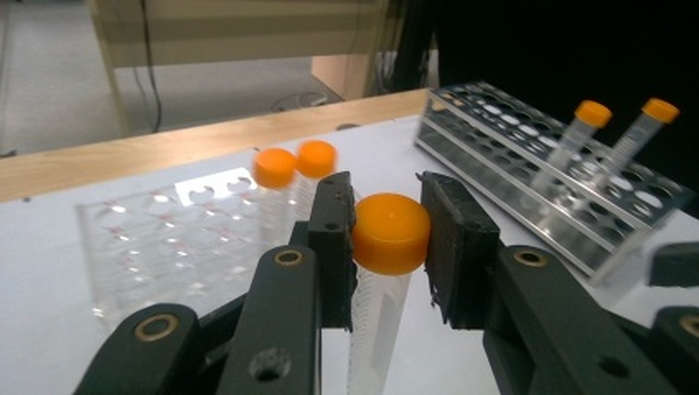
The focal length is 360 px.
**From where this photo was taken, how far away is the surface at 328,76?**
about 2.17 m

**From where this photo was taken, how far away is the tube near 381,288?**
about 0.10 m

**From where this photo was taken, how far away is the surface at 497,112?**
about 0.38 m

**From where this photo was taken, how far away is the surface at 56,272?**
about 0.24 m

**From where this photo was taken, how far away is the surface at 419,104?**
about 0.59 m

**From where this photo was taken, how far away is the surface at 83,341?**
about 0.21 m

